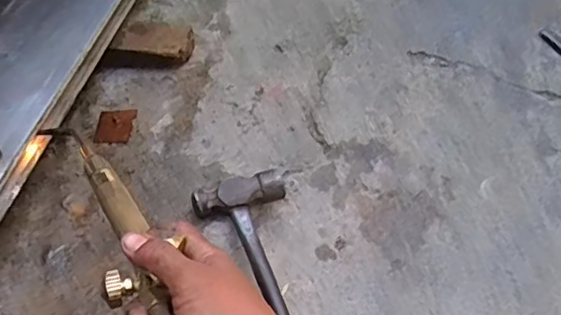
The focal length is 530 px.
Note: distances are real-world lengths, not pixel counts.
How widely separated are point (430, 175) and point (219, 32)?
38.5cm

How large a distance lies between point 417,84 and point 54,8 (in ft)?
1.737

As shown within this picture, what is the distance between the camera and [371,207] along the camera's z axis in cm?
66.2

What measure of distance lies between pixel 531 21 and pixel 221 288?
0.735 m

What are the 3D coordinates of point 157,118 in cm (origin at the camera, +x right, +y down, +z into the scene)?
(-16.7, -5.2, 71.5)

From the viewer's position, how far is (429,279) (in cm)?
60.1

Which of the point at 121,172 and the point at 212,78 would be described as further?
the point at 212,78

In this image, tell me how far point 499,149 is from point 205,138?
0.389m

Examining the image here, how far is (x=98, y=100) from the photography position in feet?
2.431

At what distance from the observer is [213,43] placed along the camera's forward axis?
80.3 cm

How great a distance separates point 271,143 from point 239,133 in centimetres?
4.3

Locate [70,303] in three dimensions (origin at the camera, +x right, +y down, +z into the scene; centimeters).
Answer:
(-22.4, 15.6, 56.4)

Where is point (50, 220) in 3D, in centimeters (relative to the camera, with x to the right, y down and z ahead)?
(-27.2, 7.4, 62.6)

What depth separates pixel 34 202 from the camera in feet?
2.108

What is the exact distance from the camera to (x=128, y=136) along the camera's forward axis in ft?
2.297

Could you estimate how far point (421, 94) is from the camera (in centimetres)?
76.7

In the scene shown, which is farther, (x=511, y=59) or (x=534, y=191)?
(x=511, y=59)

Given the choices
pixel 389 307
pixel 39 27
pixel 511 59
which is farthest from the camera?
pixel 511 59

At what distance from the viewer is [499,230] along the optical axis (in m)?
0.636

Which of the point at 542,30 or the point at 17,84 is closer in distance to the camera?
the point at 17,84

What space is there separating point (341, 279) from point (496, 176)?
0.244 metres

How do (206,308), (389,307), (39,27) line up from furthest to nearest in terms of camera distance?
1. (39,27)
2. (389,307)
3. (206,308)

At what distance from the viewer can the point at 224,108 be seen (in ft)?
2.336
